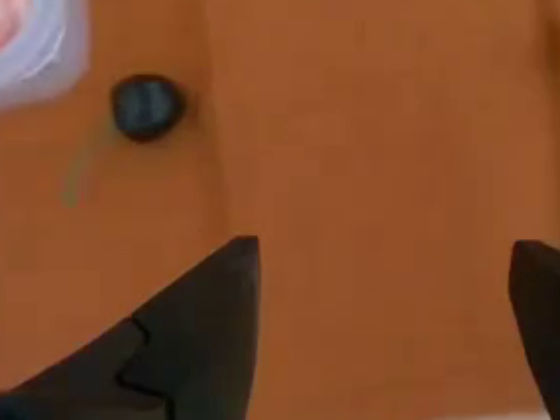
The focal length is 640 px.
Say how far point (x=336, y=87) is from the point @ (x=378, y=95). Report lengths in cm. About 1.5 cm apart.
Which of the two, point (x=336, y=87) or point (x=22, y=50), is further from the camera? Point (x=336, y=87) is deeper.
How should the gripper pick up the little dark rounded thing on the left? Close gently around its sides
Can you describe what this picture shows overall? The camera looks at an orange-brown surface, and the picture is rather blurry. A small dark rounded object lies on the left, and part of a pale, see-through item with something pink in it shows in the top left corner. Two dark gripper fingers reach in from the bottom left and the right.
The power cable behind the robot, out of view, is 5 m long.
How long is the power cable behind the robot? The power cable is 5 m long.
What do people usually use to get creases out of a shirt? A clothes iron
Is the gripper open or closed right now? The gripper is open, with a wide gap between its fingers.
